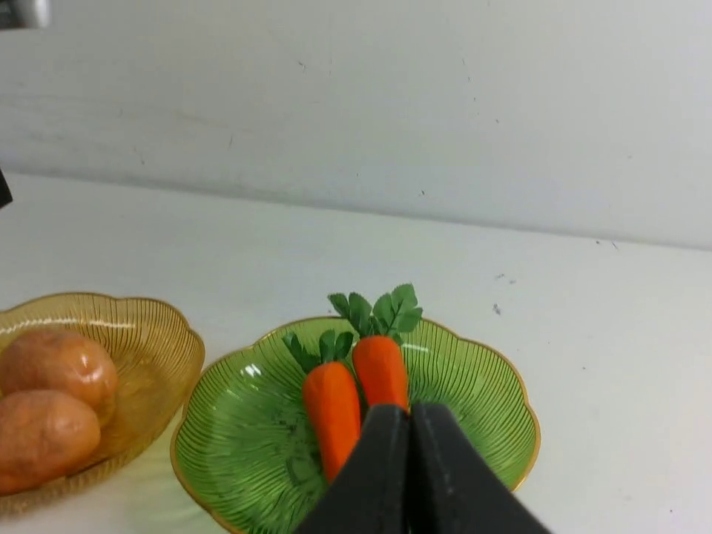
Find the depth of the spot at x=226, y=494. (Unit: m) 0.452 meters.
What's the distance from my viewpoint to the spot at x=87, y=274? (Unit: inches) 30.1 inches.
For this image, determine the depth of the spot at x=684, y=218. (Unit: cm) 76.1 centimeters.
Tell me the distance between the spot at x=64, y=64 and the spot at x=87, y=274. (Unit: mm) 354 millimeters.
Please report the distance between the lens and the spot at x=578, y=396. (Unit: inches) 21.3 inches.
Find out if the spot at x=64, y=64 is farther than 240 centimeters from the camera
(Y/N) N.
